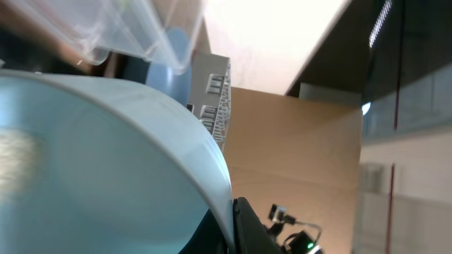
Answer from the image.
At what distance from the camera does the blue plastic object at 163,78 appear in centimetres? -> 43.1 cm
